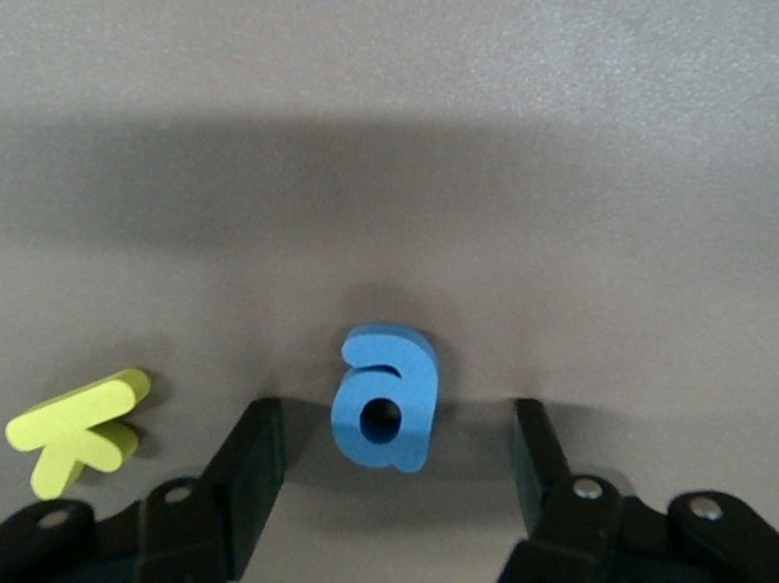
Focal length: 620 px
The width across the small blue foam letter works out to 2.2 cm.
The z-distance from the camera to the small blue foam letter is 15.3 cm.
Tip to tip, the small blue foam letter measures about 3.4 cm.
